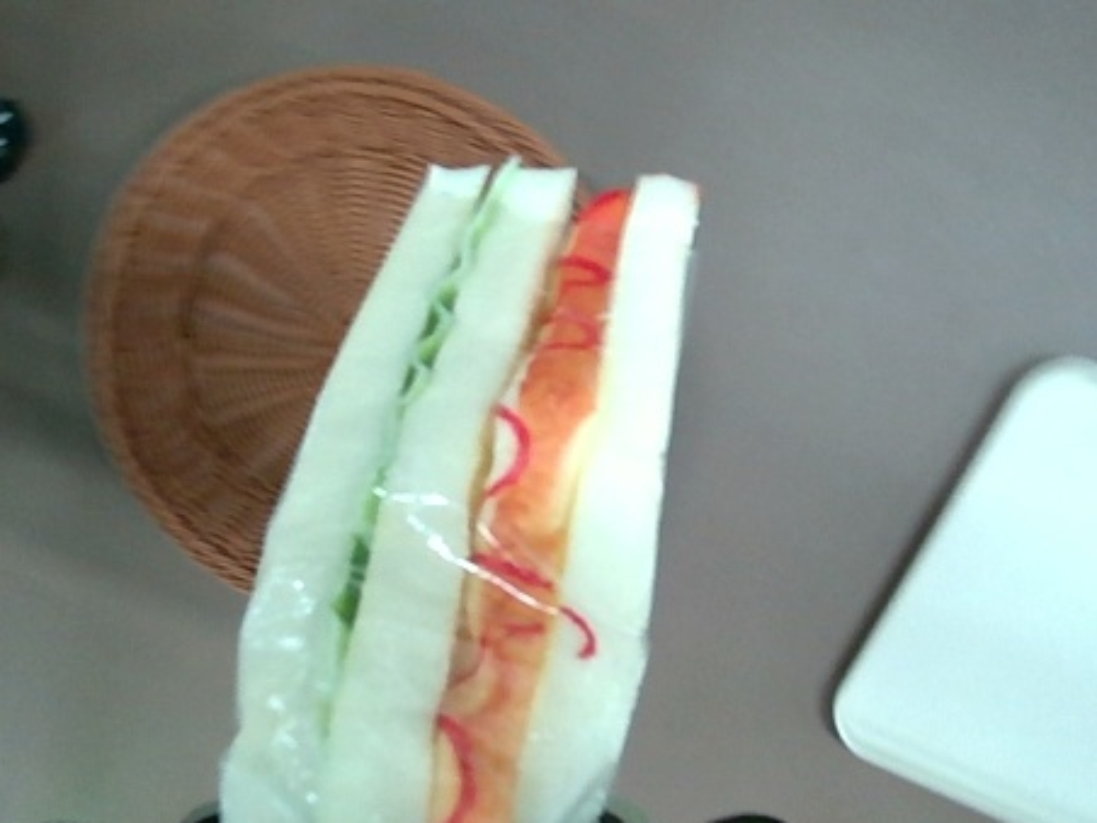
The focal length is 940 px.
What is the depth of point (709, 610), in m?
0.571
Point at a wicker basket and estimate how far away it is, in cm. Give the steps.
Pixel: (251, 231)
Edges: (123, 472), (417, 73)
Apparent span = √((417 − 123)² + (472 − 73)²) = 496 px
Actual span ≈ 26.5 cm
Depth = focal length × actual span / apparent span = 940 × 26.5 / 496 = 50.2 cm
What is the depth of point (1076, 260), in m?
0.510
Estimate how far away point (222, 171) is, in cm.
49.3
